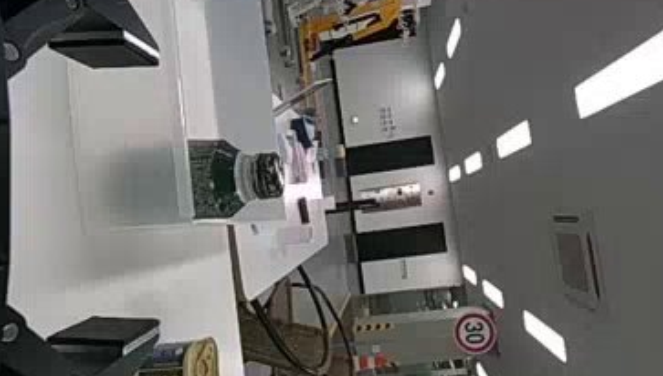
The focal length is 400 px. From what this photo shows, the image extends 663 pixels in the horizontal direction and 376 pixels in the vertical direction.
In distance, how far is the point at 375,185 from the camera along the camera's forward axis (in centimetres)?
1051.9

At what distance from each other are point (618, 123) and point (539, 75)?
4.809ft

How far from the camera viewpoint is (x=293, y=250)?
133.6 centimetres

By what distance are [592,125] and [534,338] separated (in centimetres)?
322.9

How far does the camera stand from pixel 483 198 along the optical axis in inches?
276.28

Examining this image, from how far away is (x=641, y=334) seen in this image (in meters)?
2.735

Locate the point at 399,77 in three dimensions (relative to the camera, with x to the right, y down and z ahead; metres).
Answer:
(1.756, -2.874, 10.272)

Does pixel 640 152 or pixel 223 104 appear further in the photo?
pixel 640 152

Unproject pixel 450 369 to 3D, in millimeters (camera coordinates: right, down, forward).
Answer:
(3129, 4799, 10308)

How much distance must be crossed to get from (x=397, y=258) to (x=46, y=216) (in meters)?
10.633

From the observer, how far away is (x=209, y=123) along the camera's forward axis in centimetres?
55.2

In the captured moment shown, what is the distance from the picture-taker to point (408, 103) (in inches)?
404.02

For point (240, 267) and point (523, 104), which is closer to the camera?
point (240, 267)

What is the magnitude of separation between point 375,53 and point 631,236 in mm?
8599

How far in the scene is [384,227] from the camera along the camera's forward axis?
415.99 inches

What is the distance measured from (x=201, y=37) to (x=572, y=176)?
3.779 metres

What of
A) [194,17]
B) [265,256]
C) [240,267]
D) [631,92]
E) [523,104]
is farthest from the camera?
[523,104]

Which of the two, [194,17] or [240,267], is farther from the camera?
[240,267]

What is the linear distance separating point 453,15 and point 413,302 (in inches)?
278.25

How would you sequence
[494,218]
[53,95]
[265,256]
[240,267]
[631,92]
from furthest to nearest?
[494,218] → [631,92] → [265,256] → [240,267] → [53,95]

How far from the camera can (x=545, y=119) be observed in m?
3.984

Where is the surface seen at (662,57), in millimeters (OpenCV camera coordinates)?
(1871, -741, 2179)

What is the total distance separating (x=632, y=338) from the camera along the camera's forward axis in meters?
2.842
